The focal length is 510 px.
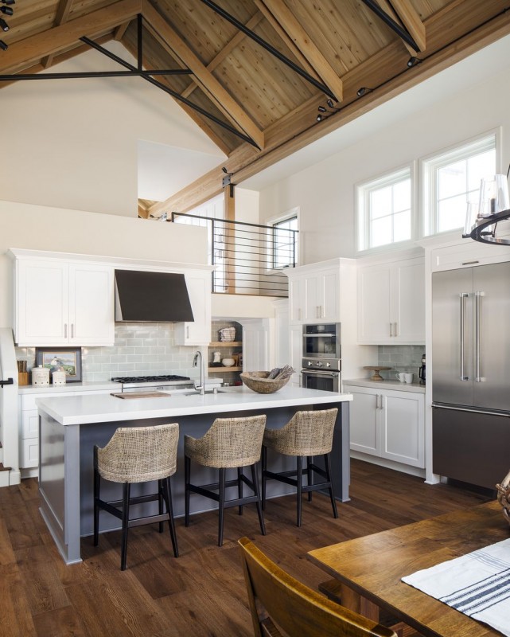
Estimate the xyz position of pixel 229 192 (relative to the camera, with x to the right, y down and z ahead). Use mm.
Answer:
(-447, -2215, 8992)

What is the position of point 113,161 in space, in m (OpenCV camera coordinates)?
(-2.08, -2.31, 7.54)

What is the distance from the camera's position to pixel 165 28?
24.3ft

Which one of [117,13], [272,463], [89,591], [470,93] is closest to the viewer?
[89,591]

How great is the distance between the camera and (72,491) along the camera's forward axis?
3271 mm

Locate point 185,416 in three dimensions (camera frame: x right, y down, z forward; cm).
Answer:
(-55, 78, 407)

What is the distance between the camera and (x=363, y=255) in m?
6.93

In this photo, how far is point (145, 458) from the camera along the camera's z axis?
324 cm

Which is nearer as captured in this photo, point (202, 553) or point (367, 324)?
point (202, 553)

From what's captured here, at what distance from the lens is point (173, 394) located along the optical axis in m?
4.64

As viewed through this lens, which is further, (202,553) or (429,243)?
(429,243)

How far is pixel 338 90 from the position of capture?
645 centimetres

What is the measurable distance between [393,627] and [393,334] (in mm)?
4057

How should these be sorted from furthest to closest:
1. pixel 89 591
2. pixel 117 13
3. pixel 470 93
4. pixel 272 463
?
1. pixel 117 13
2. pixel 470 93
3. pixel 272 463
4. pixel 89 591

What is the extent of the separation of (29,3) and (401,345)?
562 centimetres

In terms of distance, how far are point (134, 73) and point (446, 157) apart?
416 cm

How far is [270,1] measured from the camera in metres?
5.82

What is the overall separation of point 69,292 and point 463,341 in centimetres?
428

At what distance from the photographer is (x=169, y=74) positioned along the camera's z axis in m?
7.71

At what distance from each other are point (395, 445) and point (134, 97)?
6295 mm

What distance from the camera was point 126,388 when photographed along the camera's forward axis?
19.6 ft

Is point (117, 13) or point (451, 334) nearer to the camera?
point (451, 334)

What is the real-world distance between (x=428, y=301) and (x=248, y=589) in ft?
14.1
